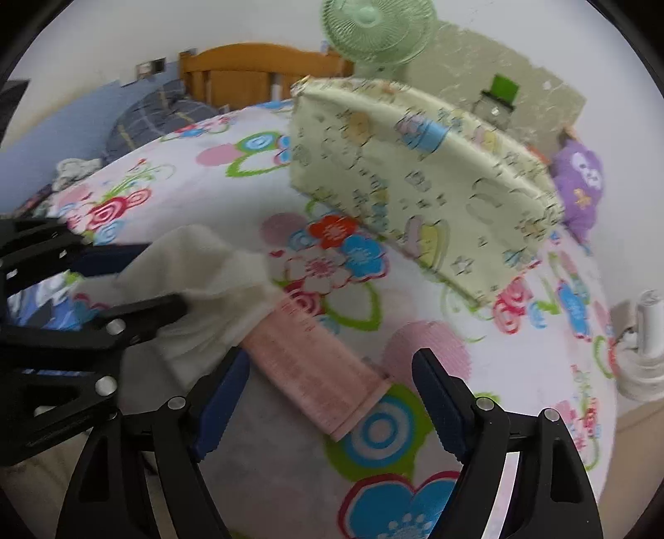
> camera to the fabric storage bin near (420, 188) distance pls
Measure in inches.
Approximately 5.6in.
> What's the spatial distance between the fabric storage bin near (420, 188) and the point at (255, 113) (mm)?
Approximately 345mm.
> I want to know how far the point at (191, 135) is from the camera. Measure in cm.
Approximately 27.5cm.
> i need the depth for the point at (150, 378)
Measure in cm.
Approximately 10.4cm.
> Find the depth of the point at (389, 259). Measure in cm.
Approximately 18.0cm.
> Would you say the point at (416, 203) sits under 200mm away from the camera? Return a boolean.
True
